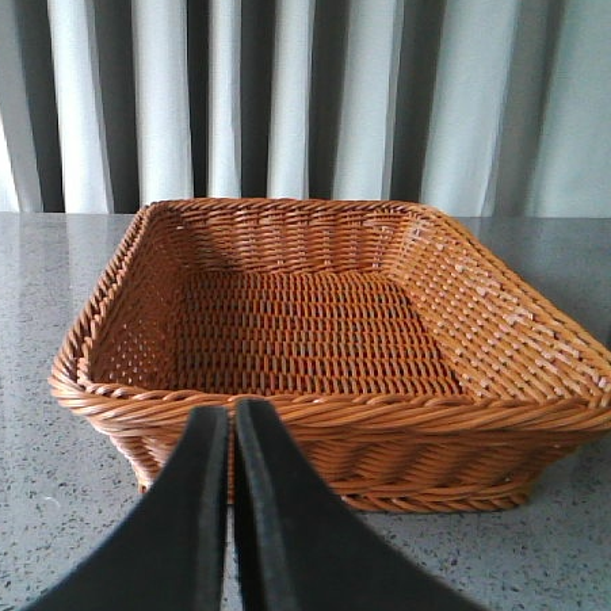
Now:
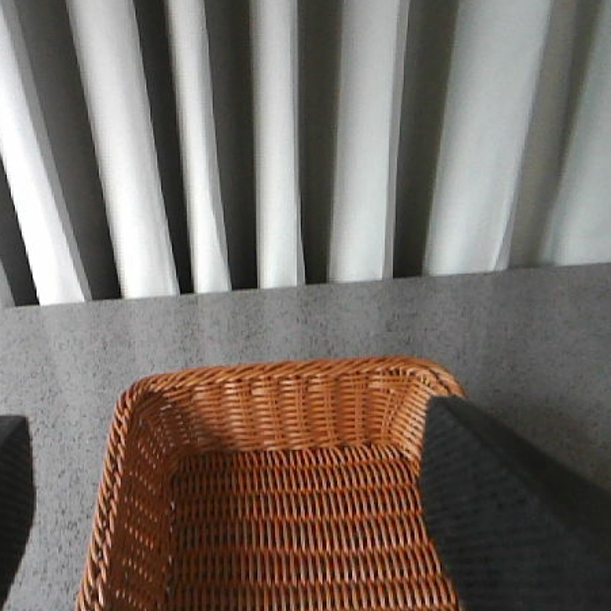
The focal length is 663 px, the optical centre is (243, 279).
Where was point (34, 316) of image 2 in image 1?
[60, 220]
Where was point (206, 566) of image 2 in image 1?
[210, 320]
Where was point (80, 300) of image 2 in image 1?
[103, 210]
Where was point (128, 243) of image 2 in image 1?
[153, 158]
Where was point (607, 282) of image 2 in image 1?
[582, 224]
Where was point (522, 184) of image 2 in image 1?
[505, 135]
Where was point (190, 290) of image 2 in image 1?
hidden
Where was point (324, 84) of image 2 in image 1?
[335, 25]
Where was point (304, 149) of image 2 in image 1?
[315, 85]
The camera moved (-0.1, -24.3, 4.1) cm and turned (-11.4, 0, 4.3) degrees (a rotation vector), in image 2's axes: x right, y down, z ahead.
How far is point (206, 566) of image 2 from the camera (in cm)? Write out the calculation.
Match in image 1: (210, 320)
Lens distortion: small
Without the rotation = (210, 320) rotated by (11.4, 0, -4.3) degrees = (208, 190)
Shift in y = 190 - 566 = -376 px
Pixels from centre = 190 - 279 = -89 px
Depth = (focal length × move down - pixels from centre × move ahead) / shift = (663 × (-24.3) - (-89) × 4.1) / (-376) = (-16110.9 - (-364.9)) / (-376) = -15746 / (-376) = 41.9 cm
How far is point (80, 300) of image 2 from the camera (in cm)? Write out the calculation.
Match in image 1: (103, 210)
Lens distortion: small
Without the rotation = (103, 210) rotated by (11.4, 0, -4.3) degrees = (87, 83)
Shift in y = 83 - 300 = -217 px
Pixels from centre = 83 - 279 = -196 px
Depth = (focal length × move down - pixels from centre × move ahead) / shift = (663 × (-24.3) - (-196) × 4.1) / (-217) = (-16110.9 - (-803.6)) / (-217) = -15307.3 / (-217) = 70.5 cm
